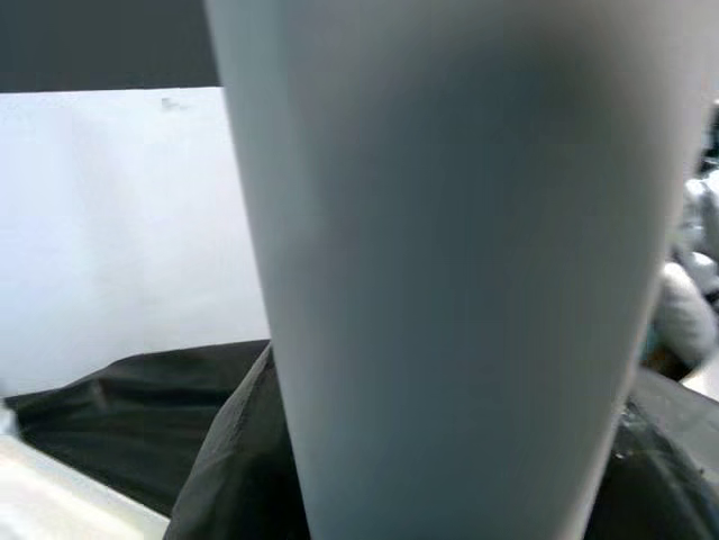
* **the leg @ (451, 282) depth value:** 5 cm
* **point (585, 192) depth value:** 5 cm
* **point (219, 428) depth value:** 7 cm
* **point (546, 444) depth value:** 6 cm
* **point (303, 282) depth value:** 7 cm
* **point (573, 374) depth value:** 6 cm
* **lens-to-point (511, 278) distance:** 5 cm
